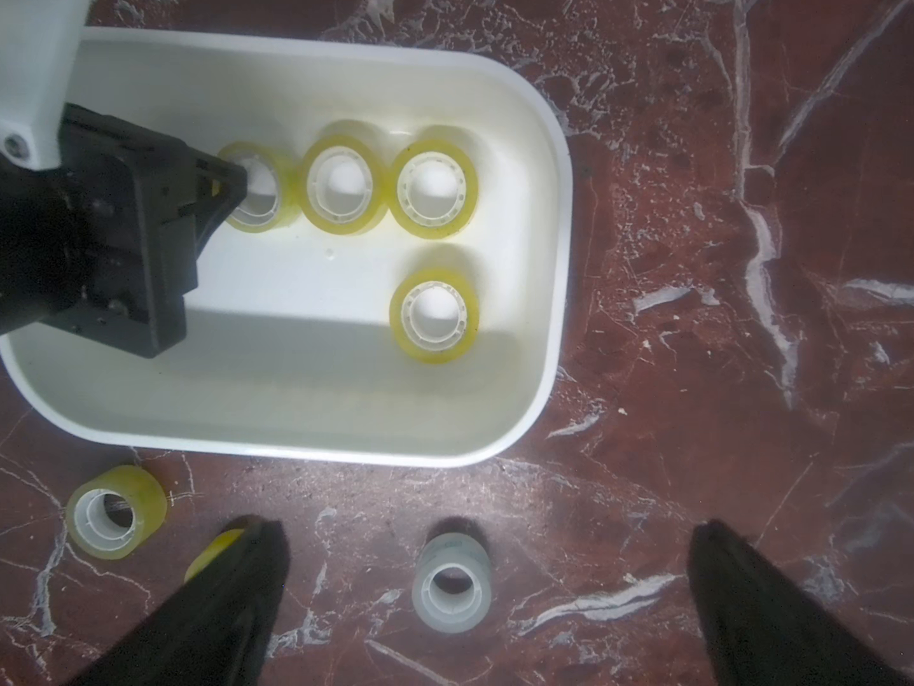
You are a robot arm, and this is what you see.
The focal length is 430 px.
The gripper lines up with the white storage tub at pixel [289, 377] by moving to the left.
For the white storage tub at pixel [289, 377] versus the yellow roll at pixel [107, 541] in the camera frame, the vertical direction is up.
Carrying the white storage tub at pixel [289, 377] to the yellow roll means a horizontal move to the left in the frame.
